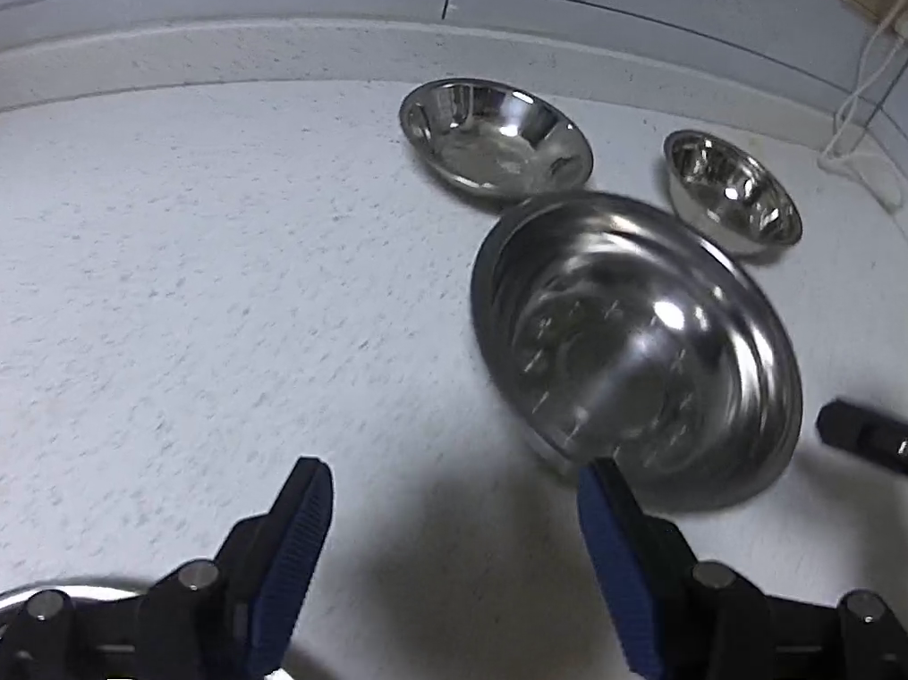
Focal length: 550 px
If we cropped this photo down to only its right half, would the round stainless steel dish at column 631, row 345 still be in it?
yes
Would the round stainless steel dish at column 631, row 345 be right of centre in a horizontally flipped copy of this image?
no
